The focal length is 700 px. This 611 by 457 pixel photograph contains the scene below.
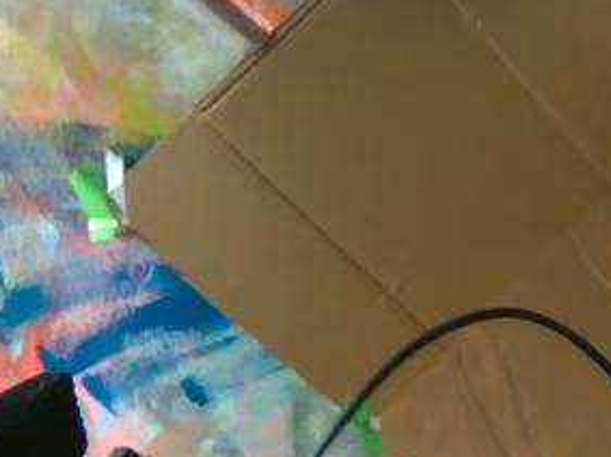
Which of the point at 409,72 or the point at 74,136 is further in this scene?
the point at 74,136

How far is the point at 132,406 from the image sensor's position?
1.29m

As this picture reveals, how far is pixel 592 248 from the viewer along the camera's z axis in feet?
3.34

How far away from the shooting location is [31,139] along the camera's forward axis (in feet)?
3.67

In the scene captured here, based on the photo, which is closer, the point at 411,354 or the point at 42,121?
the point at 42,121

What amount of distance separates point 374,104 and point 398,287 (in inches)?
12.33

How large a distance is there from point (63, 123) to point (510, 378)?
762 millimetres

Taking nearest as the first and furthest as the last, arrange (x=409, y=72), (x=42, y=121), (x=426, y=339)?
(x=409, y=72), (x=42, y=121), (x=426, y=339)

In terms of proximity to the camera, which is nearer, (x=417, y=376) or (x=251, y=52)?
(x=251, y=52)

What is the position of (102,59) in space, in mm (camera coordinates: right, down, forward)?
(-292, -250, 1063)

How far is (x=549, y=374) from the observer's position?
92.8cm

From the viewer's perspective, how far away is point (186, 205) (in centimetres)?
112.8

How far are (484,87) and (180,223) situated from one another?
51.8cm

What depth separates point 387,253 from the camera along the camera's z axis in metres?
1.14

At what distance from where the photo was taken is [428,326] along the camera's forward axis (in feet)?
3.90

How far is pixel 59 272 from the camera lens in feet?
3.94

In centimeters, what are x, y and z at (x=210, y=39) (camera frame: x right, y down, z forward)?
(-13.6, -27.8, 104.2)

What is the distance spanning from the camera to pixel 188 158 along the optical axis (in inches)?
43.20

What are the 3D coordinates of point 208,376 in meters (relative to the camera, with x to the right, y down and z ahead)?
(-0.161, 0.253, 1.269)

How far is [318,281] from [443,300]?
0.21m

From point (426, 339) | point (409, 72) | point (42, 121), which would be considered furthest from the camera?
point (426, 339)

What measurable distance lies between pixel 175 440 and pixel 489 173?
28.83 inches

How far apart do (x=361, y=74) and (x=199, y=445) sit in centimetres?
73.3
